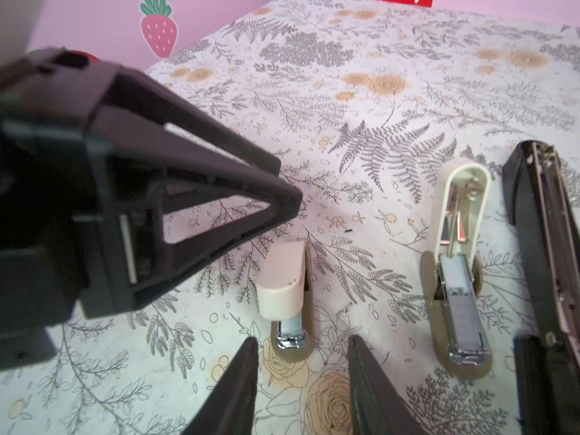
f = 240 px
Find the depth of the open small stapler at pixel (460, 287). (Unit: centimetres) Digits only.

14.0

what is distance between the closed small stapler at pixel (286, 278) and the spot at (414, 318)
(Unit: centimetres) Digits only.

9.3

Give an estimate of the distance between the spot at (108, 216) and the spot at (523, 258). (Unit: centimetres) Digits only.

22.2

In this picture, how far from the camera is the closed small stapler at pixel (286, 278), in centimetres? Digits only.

12.0

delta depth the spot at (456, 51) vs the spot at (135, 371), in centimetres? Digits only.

14.7

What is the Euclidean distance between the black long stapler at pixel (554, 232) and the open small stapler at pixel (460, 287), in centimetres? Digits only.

6.7

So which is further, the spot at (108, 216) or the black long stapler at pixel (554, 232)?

black long stapler at pixel (554, 232)

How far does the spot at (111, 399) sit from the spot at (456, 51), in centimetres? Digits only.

48.7

